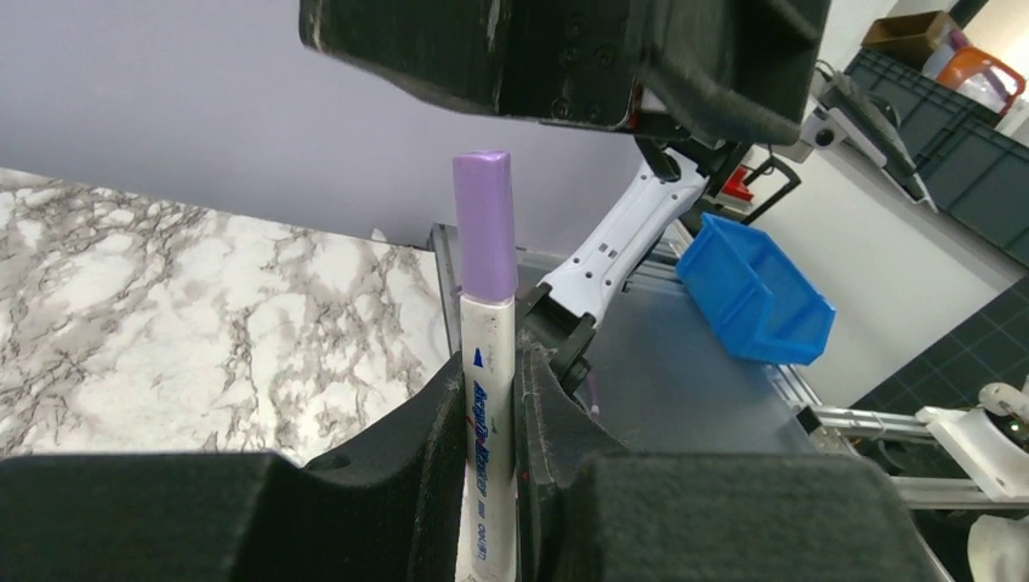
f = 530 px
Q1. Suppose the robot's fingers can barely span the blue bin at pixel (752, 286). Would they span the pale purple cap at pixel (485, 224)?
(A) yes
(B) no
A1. A

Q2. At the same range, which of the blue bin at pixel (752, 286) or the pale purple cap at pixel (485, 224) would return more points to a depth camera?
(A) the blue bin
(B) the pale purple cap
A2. A

